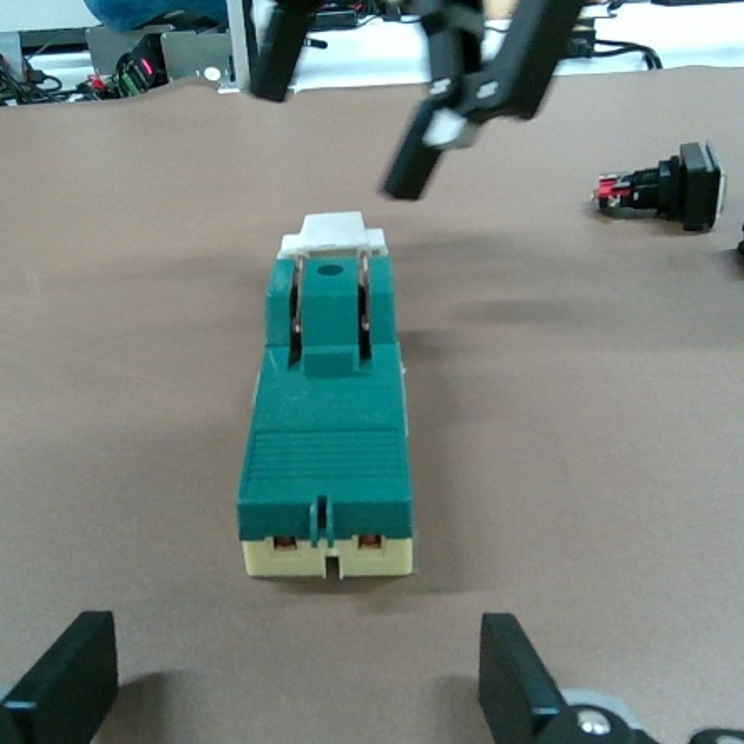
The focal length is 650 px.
A gripper closing on the switch at 328,425 needs an opening of about 0.043 m.
The depth of the switch at 328,425 is 0.175 m.
